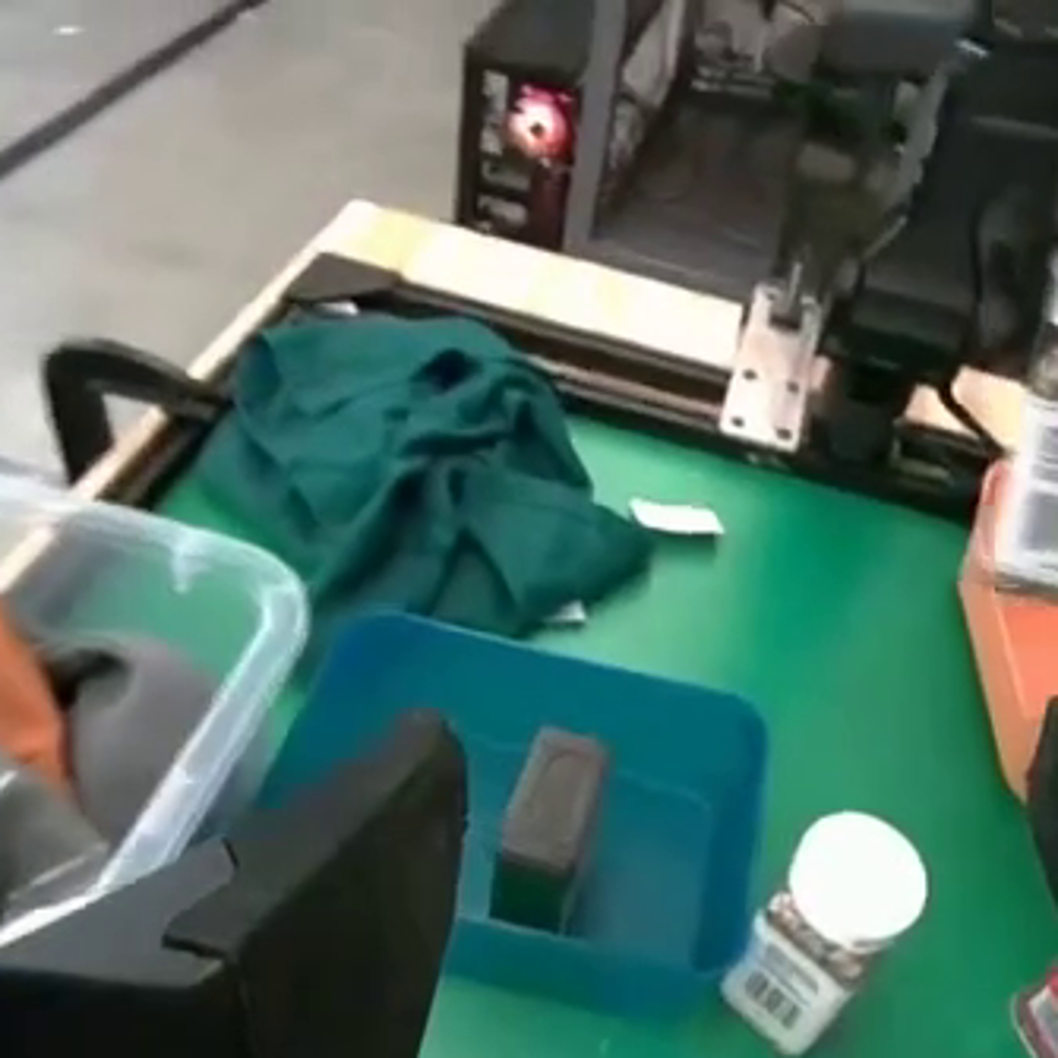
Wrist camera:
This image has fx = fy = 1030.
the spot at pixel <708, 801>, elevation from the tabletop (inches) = 0.0
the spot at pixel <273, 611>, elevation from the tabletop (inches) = 5.7
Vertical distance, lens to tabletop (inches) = 16.0
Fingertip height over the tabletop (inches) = 12.5
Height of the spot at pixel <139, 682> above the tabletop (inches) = 5.1
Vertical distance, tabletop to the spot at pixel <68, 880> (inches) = 5.1
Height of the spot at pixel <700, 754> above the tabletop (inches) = 1.1
